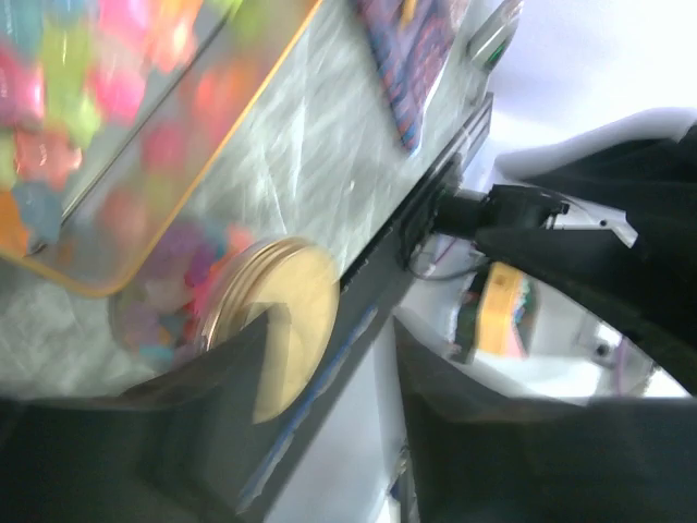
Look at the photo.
The horizontal offset in the image from the tool tip to the round gold lid at <301, 309> is 15 mm to the left.
The round gold lid at <301, 309> lies at roughly 188 mm from the camera.
